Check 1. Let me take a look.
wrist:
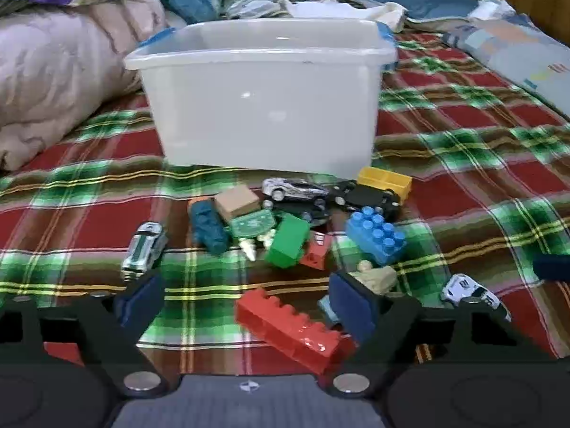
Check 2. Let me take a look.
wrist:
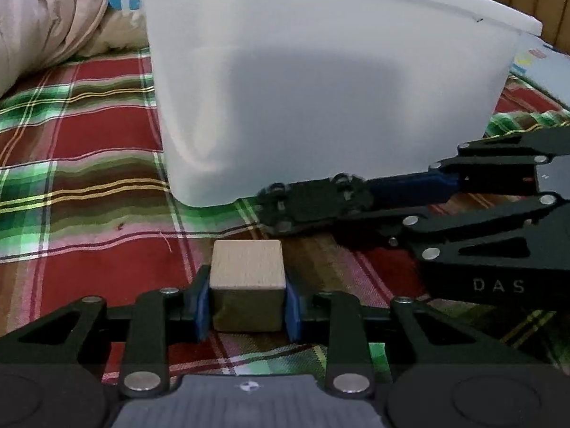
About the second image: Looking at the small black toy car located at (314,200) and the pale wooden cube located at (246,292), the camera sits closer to the pale wooden cube.
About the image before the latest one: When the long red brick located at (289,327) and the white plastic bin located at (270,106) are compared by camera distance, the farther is the white plastic bin.
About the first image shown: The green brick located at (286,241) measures twenty-two millimetres across.
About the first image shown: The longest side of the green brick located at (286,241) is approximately thirty-nine millimetres.
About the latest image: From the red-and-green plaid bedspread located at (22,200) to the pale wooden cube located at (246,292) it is one hundred sixty-seven millimetres.
